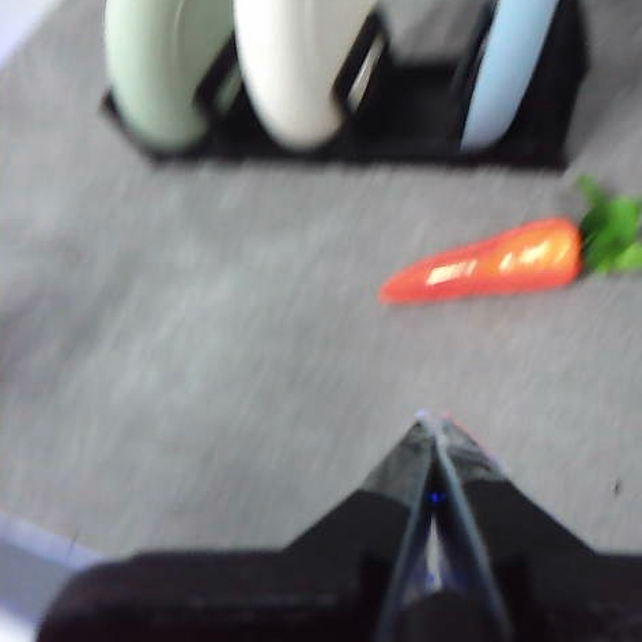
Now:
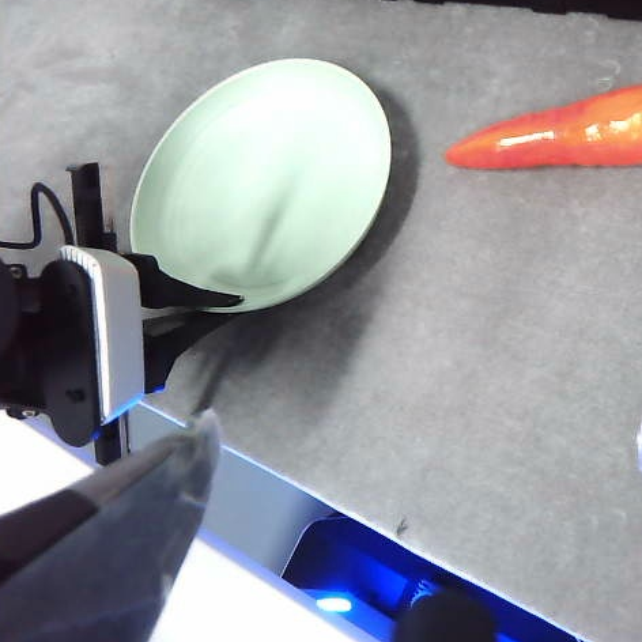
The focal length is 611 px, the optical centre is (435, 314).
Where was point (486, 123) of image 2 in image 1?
[414, 262]
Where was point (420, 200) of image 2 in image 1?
[359, 334]
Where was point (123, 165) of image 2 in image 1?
[64, 327]
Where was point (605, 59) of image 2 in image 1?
[513, 202]
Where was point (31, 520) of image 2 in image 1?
on the gripper
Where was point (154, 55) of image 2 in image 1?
[100, 225]
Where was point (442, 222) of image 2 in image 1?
[381, 352]
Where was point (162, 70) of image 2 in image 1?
[107, 237]
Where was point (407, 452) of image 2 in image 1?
hidden
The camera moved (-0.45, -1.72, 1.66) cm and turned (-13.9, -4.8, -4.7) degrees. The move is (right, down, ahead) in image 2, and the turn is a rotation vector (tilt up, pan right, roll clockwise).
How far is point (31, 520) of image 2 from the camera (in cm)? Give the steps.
Same point in image 1: it moves with the camera, so can't triangulate
Depth by eye ≈ 8.5 cm
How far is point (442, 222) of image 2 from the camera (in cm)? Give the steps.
Same point in image 1: (381, 352)
Lens distortion: small
Without the rotation = (381, 352) rotated by (13.9, 4.8, 4.7) degrees = (435, 200)
Disparity in y = 200 - 222 = -22 px
Pixels from centre = 200 - 314 = -114 px
Depth = (focal length × move down - pixels from centre × move ahead) / disparity = (611 × (-1.72) - (-114) × 1.66) / (-22) = (-1050.92 - (-189.24)) / (-22) = -861.68 / (-22) = 39.2 cm
